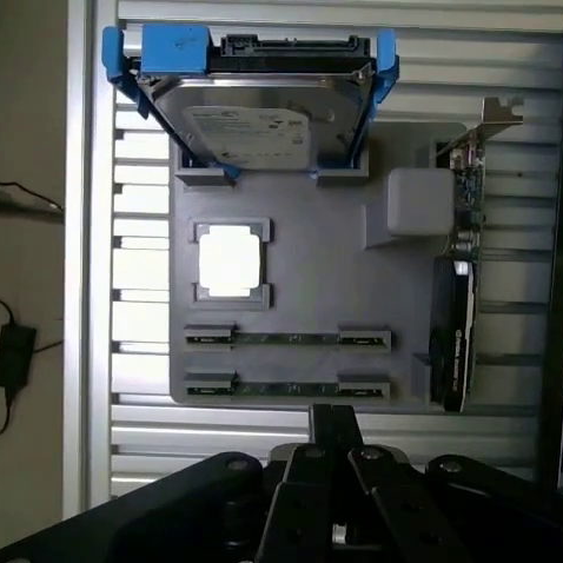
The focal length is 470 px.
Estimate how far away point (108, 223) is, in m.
0.35
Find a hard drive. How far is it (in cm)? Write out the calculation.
Position in the image: (247, 103)
Opposite edges: (129, 97), (377, 105)
Apparent span = sqrt((377 - 129)^2 + (105 - 97)^2) = 248 px
Actual span: about 11.1 cm
Depth = focal length * actual span / apparent span = 470 * 11.1 / 248 = 21.0 cm
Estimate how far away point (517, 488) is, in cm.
9.5
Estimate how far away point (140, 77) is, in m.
0.19
